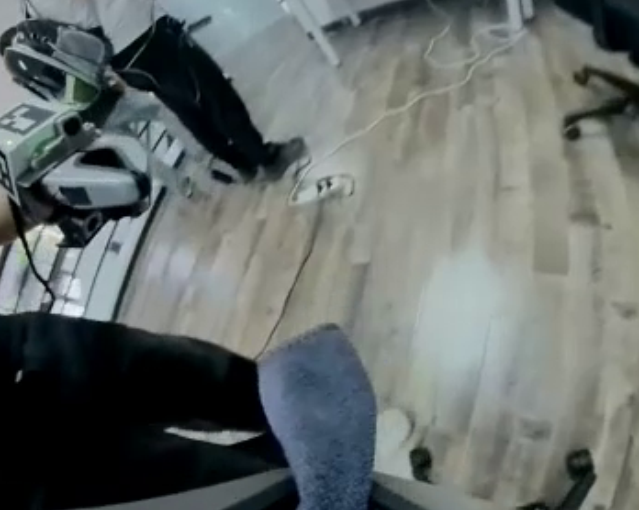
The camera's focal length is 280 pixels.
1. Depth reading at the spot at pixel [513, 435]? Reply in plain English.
The estimated depth of the spot at pixel [513, 435] from the camera is 0.47 m.
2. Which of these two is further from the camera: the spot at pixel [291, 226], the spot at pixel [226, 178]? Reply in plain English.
Between the spot at pixel [226, 178] and the spot at pixel [291, 226], the one that lies farther from the camera is the spot at pixel [226, 178].
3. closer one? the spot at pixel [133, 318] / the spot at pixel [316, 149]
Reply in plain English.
Between the spot at pixel [316, 149] and the spot at pixel [133, 318], the nearer to the camera turns out to be the spot at pixel [316, 149].
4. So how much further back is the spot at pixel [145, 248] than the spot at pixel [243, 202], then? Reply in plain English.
Subtracting the depth of the spot at pixel [243, 202] from that of the spot at pixel [145, 248] gives 0.66 m.
